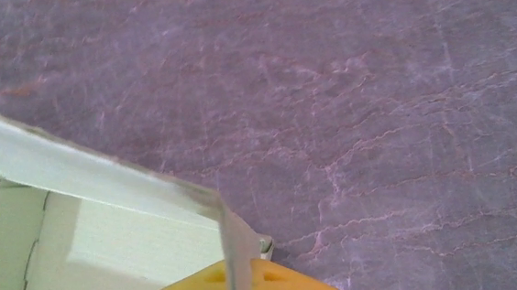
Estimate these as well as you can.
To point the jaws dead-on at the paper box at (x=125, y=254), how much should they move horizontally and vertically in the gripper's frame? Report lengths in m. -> left: 0.077, down: 0.091
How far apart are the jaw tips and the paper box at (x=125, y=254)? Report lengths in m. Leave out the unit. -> 0.157
